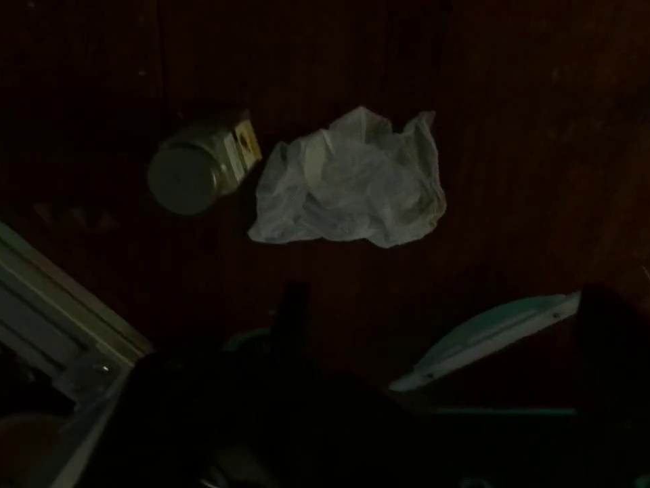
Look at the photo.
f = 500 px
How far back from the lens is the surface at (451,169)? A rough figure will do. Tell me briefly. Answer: Looks like 377 millimeters.
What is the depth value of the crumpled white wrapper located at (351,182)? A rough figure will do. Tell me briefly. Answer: 381 millimeters from the camera.
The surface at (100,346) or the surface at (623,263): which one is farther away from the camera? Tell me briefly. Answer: It's the surface at (100,346).
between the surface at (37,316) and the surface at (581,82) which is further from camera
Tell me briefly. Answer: That's the surface at (37,316).
